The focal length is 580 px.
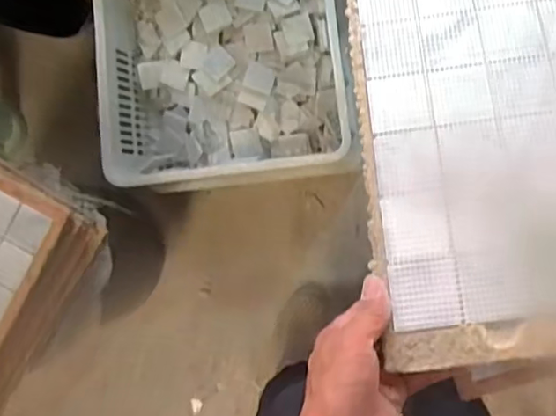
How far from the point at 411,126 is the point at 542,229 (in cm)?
12.5

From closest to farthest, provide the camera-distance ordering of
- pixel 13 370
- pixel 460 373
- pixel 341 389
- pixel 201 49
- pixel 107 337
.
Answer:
pixel 341 389
pixel 460 373
pixel 13 370
pixel 201 49
pixel 107 337

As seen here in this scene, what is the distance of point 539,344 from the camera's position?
0.38m

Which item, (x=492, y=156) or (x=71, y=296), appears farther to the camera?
(x=71, y=296)

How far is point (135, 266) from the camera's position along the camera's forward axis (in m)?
1.09

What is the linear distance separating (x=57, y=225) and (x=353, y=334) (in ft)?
1.44

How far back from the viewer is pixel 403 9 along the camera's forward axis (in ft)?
1.50

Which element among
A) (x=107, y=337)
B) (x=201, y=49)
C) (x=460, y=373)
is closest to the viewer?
(x=460, y=373)

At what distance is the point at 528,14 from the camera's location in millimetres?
429

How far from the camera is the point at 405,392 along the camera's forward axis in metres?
0.41

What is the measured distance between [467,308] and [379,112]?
0.533 ft

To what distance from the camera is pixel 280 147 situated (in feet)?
3.03

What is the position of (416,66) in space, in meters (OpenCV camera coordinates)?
(0.111, -0.114, 0.446)

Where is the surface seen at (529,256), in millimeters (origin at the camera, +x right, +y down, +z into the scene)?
(179, 35, 395)

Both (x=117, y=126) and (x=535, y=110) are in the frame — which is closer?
(x=535, y=110)

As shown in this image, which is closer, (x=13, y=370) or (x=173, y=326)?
(x=13, y=370)

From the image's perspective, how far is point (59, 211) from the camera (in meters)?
0.71

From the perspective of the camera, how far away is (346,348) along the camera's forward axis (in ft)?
1.24

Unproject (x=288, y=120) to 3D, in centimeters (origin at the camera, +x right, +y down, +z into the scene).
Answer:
(1.9, -13.9, 91.0)

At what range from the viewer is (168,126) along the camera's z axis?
37.81 inches

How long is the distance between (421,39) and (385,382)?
0.26 metres

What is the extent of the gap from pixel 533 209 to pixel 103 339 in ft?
2.86

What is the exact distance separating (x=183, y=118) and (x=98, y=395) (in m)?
0.51
